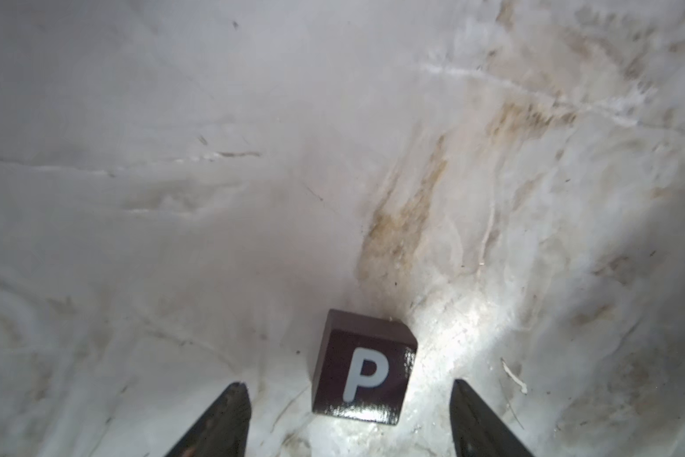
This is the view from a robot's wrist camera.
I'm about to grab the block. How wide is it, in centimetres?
approximately 3.1 centimeters
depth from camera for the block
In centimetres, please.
approximately 9.7 centimeters
